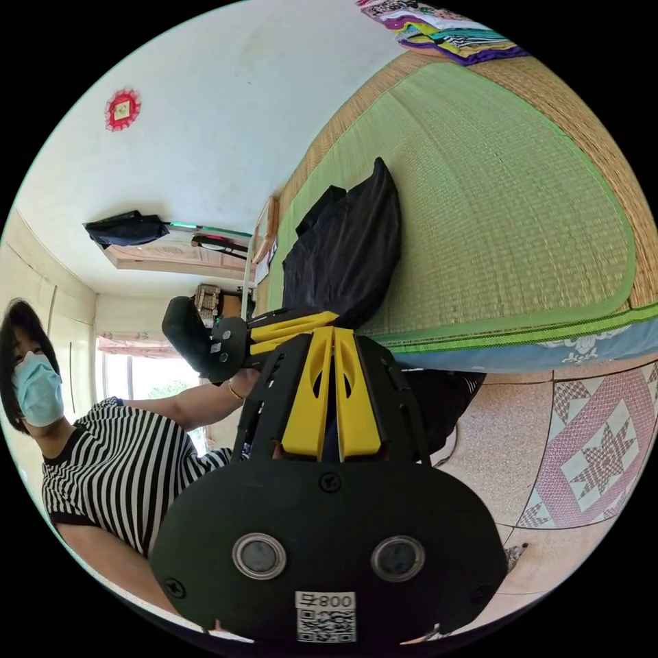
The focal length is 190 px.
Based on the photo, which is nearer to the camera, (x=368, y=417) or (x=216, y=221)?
(x=368, y=417)

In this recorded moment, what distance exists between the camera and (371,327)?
0.33 meters

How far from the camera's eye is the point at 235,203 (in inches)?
39.21

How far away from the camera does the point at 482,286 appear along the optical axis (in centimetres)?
17.4

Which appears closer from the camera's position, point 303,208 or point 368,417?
point 368,417

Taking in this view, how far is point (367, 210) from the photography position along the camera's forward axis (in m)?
0.33

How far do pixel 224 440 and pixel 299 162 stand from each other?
3528 millimetres

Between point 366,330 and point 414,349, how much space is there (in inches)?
4.30

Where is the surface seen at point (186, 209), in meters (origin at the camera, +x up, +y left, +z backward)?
(0.864, 1.004, -0.925)

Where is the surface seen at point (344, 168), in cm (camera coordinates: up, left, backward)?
(48.8, -3.7, -43.9)

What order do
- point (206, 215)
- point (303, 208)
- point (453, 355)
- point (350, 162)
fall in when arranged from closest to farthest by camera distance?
point (453, 355), point (350, 162), point (303, 208), point (206, 215)

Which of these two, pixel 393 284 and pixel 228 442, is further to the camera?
pixel 228 442

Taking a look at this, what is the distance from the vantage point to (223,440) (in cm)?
255.7

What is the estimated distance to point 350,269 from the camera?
0.36 meters

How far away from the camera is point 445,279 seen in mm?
216

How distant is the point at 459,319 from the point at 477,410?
23.99 inches

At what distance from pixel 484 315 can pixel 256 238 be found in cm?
138.3

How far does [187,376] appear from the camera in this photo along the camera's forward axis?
2487mm

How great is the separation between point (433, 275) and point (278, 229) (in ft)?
3.11

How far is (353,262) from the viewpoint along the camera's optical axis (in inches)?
13.88

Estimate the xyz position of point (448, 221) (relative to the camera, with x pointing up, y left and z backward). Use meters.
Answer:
(0.157, -0.161, -0.209)

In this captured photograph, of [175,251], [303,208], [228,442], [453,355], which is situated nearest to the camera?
[453,355]

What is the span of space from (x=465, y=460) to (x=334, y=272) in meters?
0.84
